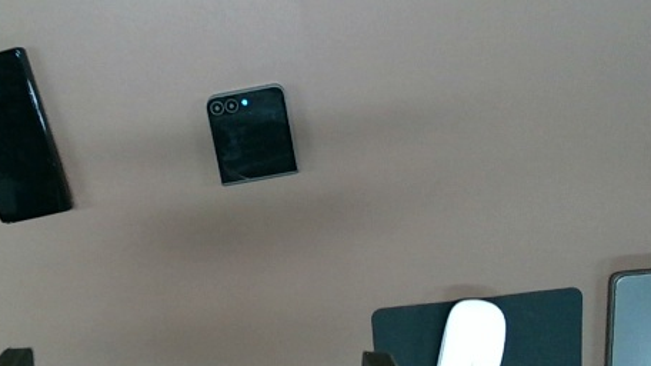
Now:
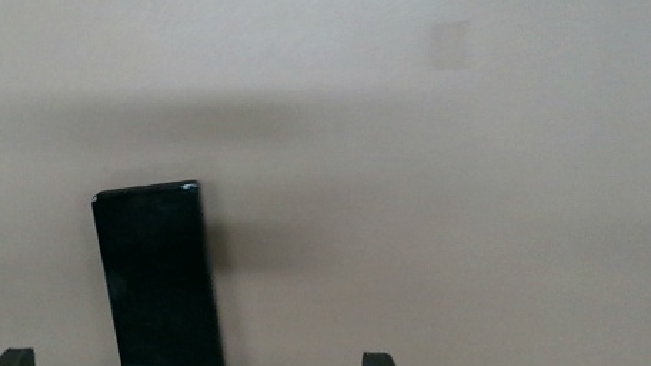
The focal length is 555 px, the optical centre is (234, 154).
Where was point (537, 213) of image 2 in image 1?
[272, 43]
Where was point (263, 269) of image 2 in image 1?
[80, 109]
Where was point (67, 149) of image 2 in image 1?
out of view
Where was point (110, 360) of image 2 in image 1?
out of view
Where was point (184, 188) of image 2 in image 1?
[14, 54]
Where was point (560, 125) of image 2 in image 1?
out of view
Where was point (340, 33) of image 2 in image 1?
out of view
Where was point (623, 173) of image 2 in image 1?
[330, 4]
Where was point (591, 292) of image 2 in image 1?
[327, 100]
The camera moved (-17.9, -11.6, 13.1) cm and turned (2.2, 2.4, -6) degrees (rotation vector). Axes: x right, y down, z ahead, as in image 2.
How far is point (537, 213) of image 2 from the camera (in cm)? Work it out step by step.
In image 1: (272, 43)
Lens distortion: small
With the camera's turn undone = (272, 43) rotated by (-2.2, -2.4, 6) degrees = (259, 69)
Parallax in x = 259 − 537 = -278 px
Pixels from centre = 259 − 234 = 25 px
Depth = (focal length × move right − pixels from centre × move ahead) / parallax = (555 × (-17.9) − 25 × 13.1) / (-278) = (-9934.5 − 327.5) / (-278) = -10262 / (-278) = 36.9 cm
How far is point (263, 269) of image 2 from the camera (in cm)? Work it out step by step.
In image 1: (80, 109)
Lens distortion: small
With the camera's turn undone = (80, 109) rotated by (-2.2, -2.4, 6) degrees = (60, 113)
Parallax in x = 60 − 263 = -203 px
Pixels from centre = 60 − 234 = -174 px
Depth = (focal length × move right − pixels from centre × move ahead) / parallax = (555 × (-17.9) − (-174) × 13.1) / (-203) = (-9934.5 − (-2279.4)) / (-203) = -7655.1 / (-203) = 37.7 cm
